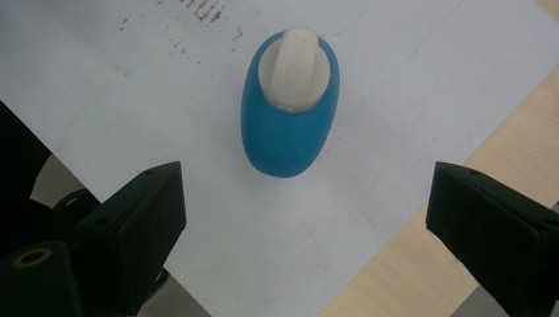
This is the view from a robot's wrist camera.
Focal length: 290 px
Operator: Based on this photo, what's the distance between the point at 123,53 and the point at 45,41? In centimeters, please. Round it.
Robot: They're about 10cm apart.
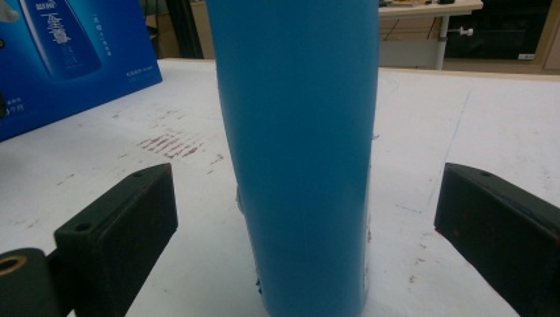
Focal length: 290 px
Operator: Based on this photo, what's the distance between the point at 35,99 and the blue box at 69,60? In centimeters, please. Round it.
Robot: They're about 8cm apart.
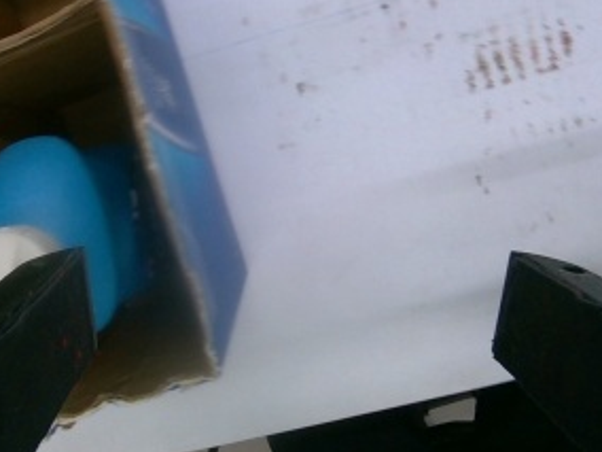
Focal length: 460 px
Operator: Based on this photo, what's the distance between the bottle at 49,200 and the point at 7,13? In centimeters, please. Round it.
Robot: They're about 21cm apart.
